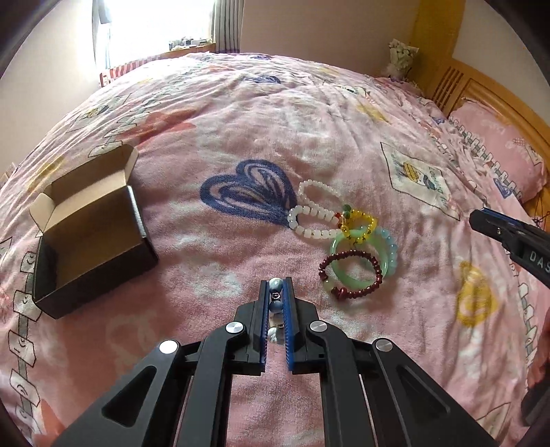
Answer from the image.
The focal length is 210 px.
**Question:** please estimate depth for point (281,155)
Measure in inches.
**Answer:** 12.0 in

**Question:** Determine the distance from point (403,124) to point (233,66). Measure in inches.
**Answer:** 28.3 in

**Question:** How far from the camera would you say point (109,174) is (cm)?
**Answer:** 23.8 cm

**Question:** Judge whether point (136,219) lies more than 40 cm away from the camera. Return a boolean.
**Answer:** False

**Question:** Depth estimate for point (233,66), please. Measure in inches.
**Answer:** 26.9 in

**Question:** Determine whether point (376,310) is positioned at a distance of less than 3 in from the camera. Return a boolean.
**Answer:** False

